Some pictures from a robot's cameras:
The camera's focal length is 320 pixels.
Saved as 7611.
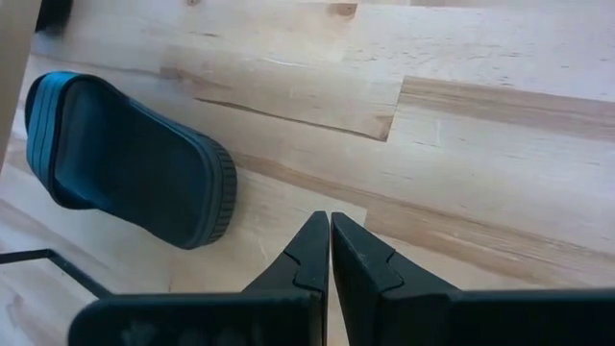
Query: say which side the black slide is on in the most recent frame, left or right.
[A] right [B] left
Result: [B]
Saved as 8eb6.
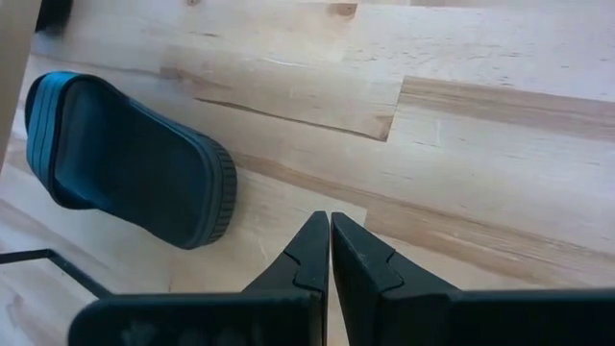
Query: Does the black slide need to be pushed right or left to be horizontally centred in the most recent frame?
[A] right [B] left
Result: [A]
